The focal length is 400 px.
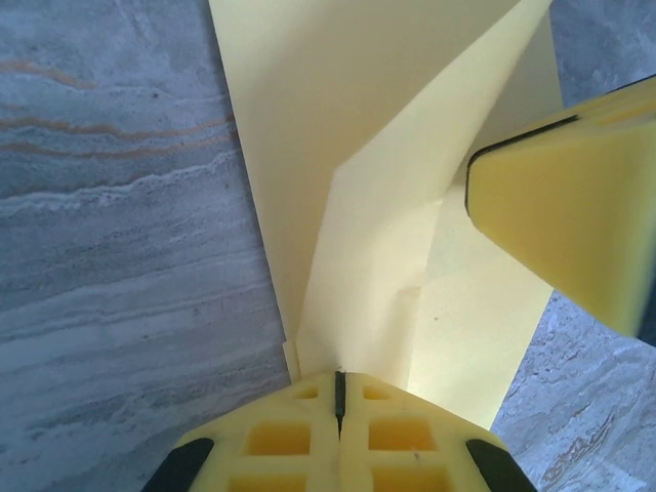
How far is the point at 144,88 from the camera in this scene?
6.6cm

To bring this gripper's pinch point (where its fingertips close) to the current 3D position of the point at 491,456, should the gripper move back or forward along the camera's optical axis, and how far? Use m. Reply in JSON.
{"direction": "back", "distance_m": 0.035}

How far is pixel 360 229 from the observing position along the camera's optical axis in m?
0.092

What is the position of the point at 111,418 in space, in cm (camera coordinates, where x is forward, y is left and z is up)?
(7.1, 4.0, -3.1)

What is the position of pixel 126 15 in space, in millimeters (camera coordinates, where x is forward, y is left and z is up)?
(63, 33, 36)

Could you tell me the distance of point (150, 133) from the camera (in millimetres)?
67

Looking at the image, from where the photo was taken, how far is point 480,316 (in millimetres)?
120

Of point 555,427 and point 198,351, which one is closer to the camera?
point 198,351

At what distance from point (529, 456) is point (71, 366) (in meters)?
0.152

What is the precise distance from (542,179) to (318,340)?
0.184 ft

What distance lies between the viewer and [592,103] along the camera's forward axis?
3.48 inches

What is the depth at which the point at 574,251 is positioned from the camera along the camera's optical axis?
6.8 centimetres

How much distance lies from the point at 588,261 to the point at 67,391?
9.0cm

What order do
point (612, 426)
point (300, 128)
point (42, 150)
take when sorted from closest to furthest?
1. point (42, 150)
2. point (300, 128)
3. point (612, 426)

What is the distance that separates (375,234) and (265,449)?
0.166 feet

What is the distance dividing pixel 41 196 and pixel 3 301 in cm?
1.7

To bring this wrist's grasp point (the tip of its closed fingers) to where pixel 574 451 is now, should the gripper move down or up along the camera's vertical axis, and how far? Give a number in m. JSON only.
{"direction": "down", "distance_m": 0.049}

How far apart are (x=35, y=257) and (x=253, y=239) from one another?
3.5 centimetres

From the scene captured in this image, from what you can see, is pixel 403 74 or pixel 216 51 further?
pixel 403 74

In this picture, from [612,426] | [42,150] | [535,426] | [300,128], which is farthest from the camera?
[612,426]

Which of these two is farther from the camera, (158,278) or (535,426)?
(535,426)

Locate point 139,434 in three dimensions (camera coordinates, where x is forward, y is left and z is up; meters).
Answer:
(0.074, 0.036, -0.035)

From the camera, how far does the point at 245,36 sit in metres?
0.072

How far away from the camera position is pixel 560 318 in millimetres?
142

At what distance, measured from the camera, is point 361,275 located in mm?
95

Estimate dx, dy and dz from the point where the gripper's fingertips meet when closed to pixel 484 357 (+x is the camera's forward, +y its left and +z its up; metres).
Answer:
(0.031, -0.046, 0.001)

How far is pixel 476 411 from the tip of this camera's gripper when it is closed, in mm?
58
